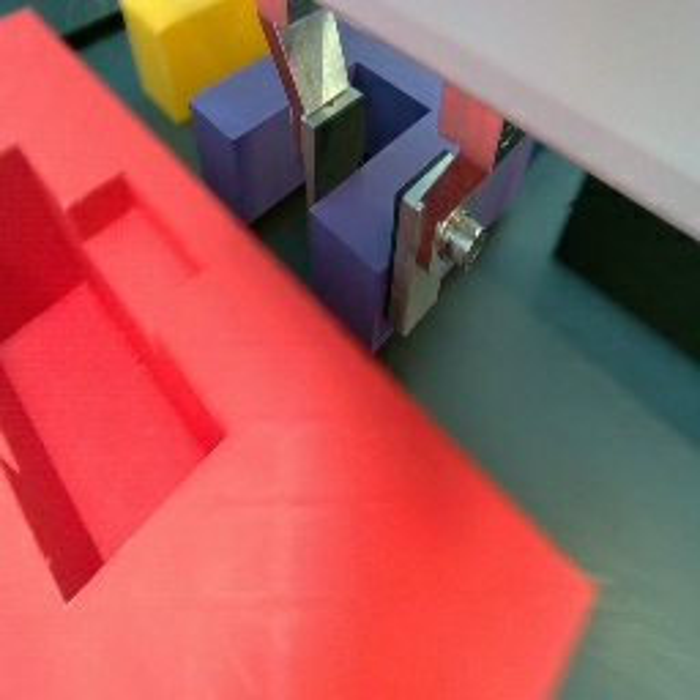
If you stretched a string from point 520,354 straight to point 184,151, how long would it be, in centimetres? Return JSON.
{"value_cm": 17.5}
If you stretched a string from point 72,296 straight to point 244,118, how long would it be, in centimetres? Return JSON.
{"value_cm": 8.4}
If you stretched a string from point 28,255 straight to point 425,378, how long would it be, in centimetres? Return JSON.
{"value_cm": 14.1}
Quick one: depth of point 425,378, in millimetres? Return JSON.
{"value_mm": 157}
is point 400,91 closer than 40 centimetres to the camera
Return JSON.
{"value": true}
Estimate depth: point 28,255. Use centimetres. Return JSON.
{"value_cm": 14.3}
